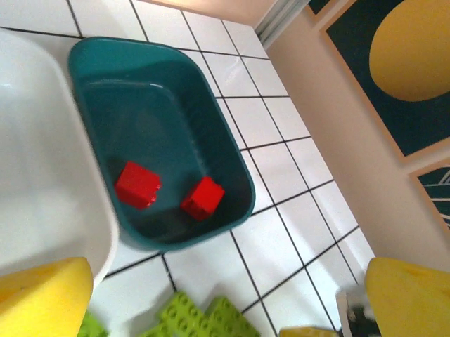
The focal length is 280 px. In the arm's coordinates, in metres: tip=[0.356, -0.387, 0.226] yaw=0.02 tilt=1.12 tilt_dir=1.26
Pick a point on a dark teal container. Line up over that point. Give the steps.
Dark teal container: pixel (168, 120)
Spot straight below the gripper: (93, 313)
Offset right in the picture ~ 0.041 m
Offset up in the picture ~ 0.240 m
Picture right, in the arm's axes = (cos(yaw), sin(yaw)) = (cos(0.02), sin(0.02)) = (1.000, 0.020)
Picture up, in the arm's axes = (-sin(yaw), cos(yaw)) = (-0.020, 1.000)
Move = offset right * picture right + offset up * picture up = 0.041 * (1.000, 0.020) + 0.240 * (-0.020, 1.000) = (0.036, 0.241) m
New position = tip + move = (0.356, -0.387) + (0.036, 0.241) = (0.392, -0.146) m
Distance to move = sqrt(0.036**2 + 0.241**2) = 0.244 m
Lined up before moving (within 0.02 m)? 0.244 >= 0.02, so no
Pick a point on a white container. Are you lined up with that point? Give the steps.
White container: pixel (35, 161)
Spot straight below the gripper: (93, 313)
Offset right in the picture ~ -0.083 m
Offset up in the picture ~ 0.130 m
Picture right, in the arm's axes = (cos(yaw), sin(yaw)) = (cos(0.02), sin(0.02)) = (1.000, 0.020)
Picture up, in the arm's axes = (-sin(yaw), cos(yaw)) = (-0.020, 1.000)
Move = offset right * picture right + offset up * picture up = -0.083 * (1.000, 0.020) + 0.130 * (-0.020, 1.000) = (-0.086, 0.128) m
New position = tip + move = (0.356, -0.387) + (-0.086, 0.128) = (0.270, -0.259) m
Distance to move = sqrt((-0.086)**2 + 0.128**2) = 0.154 m
Lined up (within 0.02 m)? 0.154 >= 0.02, so no
